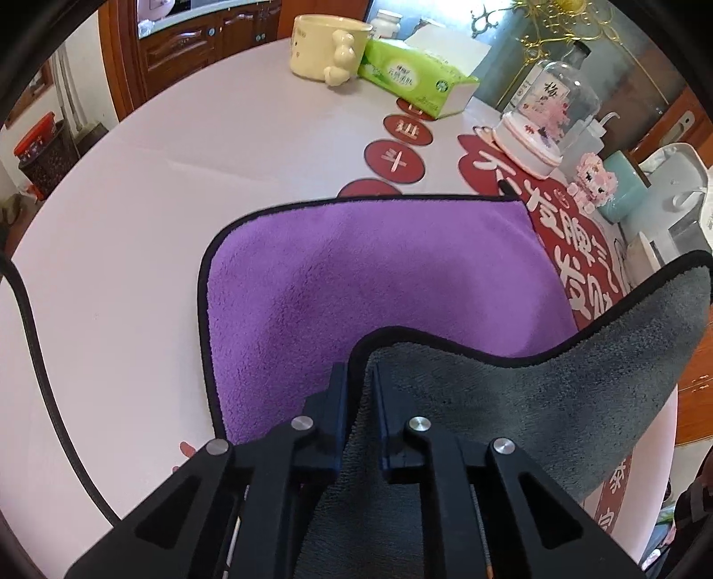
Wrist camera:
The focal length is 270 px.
Identify the one closer to the camera: the surface at <310, 469> or the surface at <160, 313>.
Answer: surface at <310, 469>
Estimate the distance between the camera and the surface at <463, 464>. Answer in mm. No need to be exact.
Answer: 59
From where this photo was taken, how far away is the surface at <251, 175>, in mm? No need to be exact.
Answer: 173
Estimate the camera's range to the surface at <579, 280>. Answer in mm. No need to be exact.
Answer: 229
Find the distance between the surface at <444, 133> and the camera. Answer in mm. No need to be exact.
Answer: 259
